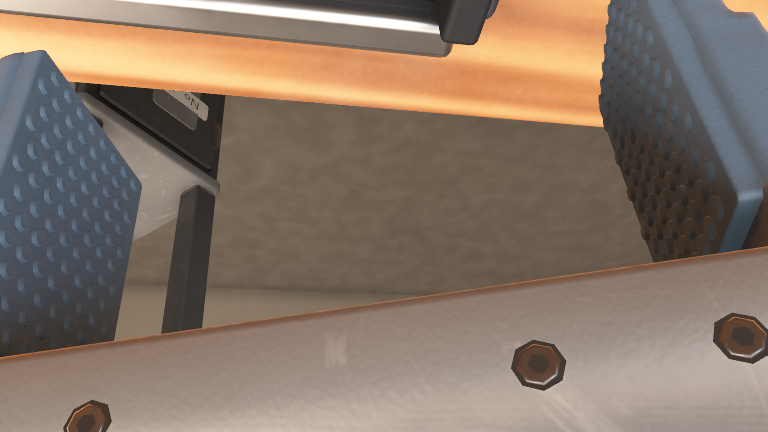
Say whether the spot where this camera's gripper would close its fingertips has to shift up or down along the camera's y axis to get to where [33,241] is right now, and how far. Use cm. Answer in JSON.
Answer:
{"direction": "down", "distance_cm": 2.9}

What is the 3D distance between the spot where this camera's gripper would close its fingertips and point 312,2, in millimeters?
59

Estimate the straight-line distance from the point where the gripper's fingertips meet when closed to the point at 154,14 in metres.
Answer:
0.071

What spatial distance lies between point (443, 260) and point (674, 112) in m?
1.606

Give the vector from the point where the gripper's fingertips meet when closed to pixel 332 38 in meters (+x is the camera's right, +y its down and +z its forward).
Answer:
(-0.006, -0.021, 0.054)

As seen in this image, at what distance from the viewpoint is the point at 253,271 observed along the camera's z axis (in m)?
1.676

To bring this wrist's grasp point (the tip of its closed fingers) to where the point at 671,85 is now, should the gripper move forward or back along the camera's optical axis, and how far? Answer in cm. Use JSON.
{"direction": "back", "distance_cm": 3.5}

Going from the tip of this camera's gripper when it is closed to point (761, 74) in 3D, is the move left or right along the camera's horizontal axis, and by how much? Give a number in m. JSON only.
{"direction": "right", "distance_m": 0.054}

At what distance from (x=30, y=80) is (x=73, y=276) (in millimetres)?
33

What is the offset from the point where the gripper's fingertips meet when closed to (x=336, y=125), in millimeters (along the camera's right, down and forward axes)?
(-81, -143, 1169)

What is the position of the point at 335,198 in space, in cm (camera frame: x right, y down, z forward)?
(-10.2, -3.7, 147.2)

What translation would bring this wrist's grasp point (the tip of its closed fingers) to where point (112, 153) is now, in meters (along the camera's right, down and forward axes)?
(-0.045, 0.013, 0.007)

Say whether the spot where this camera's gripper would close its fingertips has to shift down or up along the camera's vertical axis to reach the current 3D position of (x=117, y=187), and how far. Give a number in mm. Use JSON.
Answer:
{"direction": "down", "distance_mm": 20}

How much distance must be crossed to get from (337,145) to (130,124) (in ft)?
2.348

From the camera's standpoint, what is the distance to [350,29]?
181 millimetres

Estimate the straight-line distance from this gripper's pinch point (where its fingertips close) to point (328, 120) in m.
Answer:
1.171

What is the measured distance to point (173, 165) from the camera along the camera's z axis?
2.218ft

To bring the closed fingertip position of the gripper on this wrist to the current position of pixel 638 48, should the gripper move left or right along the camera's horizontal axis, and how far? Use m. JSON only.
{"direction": "right", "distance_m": 0.046}

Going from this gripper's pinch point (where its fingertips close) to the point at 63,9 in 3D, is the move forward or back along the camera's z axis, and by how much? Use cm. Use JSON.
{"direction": "forward", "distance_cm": 4.2}

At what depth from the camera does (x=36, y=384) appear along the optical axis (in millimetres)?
71
